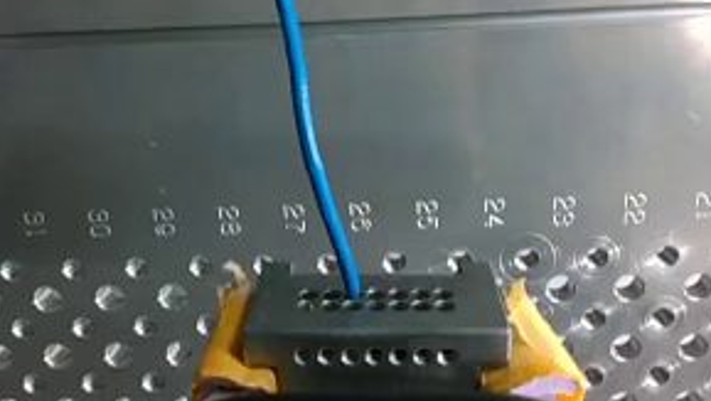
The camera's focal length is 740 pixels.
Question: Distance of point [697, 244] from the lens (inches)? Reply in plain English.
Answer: It's 9 in away.

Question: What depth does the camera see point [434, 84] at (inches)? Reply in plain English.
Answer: About 8 in from the camera.

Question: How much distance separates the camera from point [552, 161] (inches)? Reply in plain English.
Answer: Approximately 8 in.

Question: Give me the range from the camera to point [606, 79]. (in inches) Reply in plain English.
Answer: 8 in.

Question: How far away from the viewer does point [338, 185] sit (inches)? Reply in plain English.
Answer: That's 9 in.

